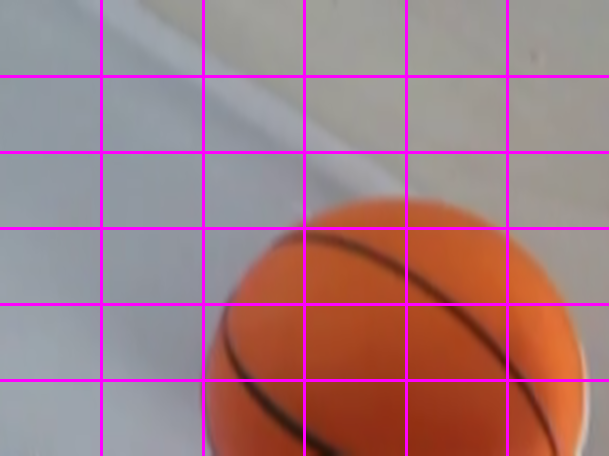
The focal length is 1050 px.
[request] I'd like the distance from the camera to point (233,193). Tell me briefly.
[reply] Approximately 22.8 centimeters.
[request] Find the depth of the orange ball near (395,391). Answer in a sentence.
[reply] The depth is 14.2 centimeters.
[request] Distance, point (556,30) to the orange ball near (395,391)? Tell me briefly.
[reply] Just about 12.3 centimeters.
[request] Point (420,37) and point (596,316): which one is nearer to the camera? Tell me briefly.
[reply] Should be point (596,316).
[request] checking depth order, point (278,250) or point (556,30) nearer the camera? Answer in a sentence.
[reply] The closer one is point (278,250).
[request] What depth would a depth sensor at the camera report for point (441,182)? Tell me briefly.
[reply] 22.1 centimeters.
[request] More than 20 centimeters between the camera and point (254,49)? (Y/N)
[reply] Y
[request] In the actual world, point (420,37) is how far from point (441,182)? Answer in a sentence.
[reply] The distance is about 3.9 centimeters.
